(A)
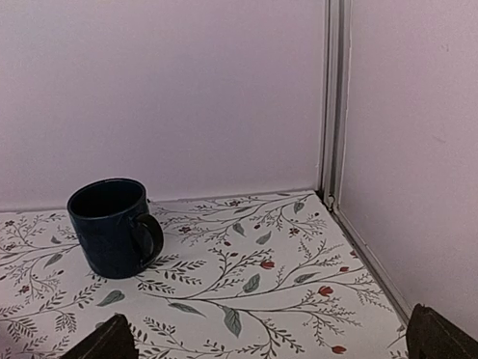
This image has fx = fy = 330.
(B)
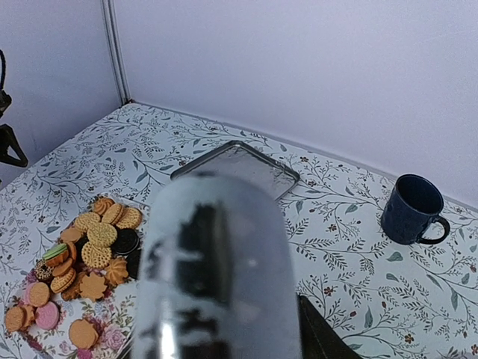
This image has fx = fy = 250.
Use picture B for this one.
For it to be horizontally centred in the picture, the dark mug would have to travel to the left.
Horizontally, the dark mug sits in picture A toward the left.
